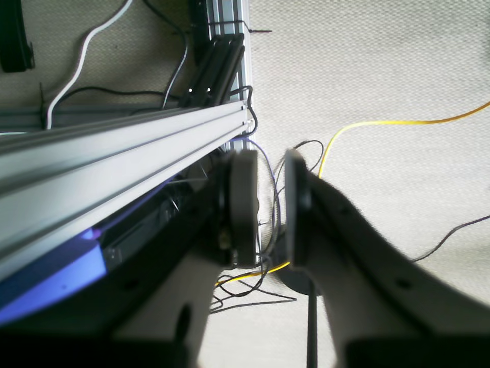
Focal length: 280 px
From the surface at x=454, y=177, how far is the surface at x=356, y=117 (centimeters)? Somewhere around 20.7 centimeters.
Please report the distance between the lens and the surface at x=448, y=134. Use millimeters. It's 438 millimeters away.
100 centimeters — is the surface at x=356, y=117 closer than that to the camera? yes
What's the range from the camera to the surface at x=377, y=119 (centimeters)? The depth is 45.5 centimeters.
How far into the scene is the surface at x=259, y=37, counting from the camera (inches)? I'd say 17.6 inches.
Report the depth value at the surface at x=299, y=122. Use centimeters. That's 48.3 centimeters.
